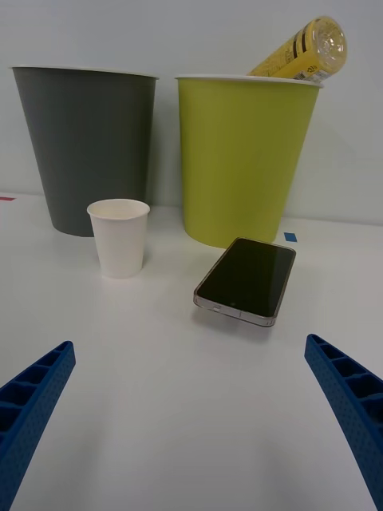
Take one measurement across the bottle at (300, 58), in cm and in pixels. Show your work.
Actual size ≈ 6.1 cm
Opposite edges: (287, 42), (319, 81)
Size in pixels = √((319 − 287)² + (81 − 42)²) = 50 px
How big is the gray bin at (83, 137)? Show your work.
Actual size ≈ 23.3 cm
Opposite edges: (72, 234), (84, 69)
Size in pixels = √((84 − 72)² + (234 − 69)²) = 165 px
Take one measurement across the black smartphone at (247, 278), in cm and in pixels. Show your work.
Actual size ≈ 7.9 cm
Opposite edges: (212, 267), (284, 290)
Size in pixels = √((284 − 212)² + (290 − 267)²) = 76 px
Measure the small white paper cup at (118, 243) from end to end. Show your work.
Actual size ≈ 10.0 cm
Opposite edges: (118, 199), (118, 278)
Size in pixels = 278 − 199 = 79 px
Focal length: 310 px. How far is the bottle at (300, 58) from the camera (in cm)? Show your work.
Depth = focal length × actual size / size in pixels = 310 × 6.1 / 50 = 37.8 cm
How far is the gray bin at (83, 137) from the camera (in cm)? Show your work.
Depth = focal length × actual size / size in pixels = 310 × 23.3 / 165 = 43.8 cm
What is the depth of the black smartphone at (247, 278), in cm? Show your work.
Depth = focal length × actual size / size in pixels = 310 × 7.9 / 76 = 32.2 cm
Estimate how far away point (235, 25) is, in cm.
47.3
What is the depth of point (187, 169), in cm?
46.0
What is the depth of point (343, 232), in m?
0.570
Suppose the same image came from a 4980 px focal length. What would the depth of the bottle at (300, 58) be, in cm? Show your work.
Depth = focal length × actual size / size in pixels = 4980 × 6.1 / 50 = 607.6 cm
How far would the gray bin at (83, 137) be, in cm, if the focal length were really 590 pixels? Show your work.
Depth = focal length × actual size / size in pixels = 590 × 23.3 / 165 = 83.3 cm
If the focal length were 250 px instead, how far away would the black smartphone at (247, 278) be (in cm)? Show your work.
Depth = focal length × actual size / size in pixels = 250 × 7.9 / 76 = 26.0 cm
